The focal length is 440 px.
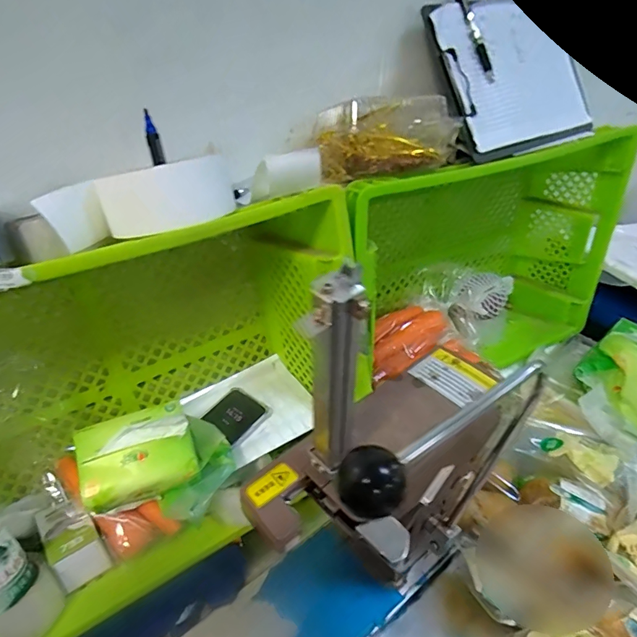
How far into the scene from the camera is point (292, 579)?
21.46 inches

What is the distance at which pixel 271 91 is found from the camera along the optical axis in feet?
1.970

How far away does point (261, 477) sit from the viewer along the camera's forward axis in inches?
14.57

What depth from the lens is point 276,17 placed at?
0.532 metres

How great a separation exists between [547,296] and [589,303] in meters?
0.073

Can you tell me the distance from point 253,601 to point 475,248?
2.495 ft

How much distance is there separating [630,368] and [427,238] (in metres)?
0.394

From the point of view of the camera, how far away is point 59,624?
43.5 cm

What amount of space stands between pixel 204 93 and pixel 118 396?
405 mm

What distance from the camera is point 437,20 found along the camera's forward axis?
1.917 feet

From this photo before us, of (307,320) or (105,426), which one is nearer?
(307,320)

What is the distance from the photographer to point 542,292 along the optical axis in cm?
94.3

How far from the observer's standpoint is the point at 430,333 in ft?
2.673

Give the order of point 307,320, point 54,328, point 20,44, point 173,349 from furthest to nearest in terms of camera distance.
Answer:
point 173,349
point 54,328
point 20,44
point 307,320

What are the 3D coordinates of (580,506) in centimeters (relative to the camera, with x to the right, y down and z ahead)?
(35.4, 25.7, 61.1)

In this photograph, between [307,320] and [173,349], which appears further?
[173,349]

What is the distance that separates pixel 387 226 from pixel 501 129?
211 millimetres

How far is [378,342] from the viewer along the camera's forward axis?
781 millimetres

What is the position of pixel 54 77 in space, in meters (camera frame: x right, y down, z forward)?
(-0.240, -0.216, 0.403)

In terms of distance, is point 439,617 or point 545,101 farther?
point 545,101

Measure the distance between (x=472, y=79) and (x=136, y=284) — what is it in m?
0.512

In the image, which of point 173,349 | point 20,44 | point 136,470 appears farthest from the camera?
point 173,349

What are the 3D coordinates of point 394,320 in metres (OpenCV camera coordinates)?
(0.136, 0.007, 0.818)
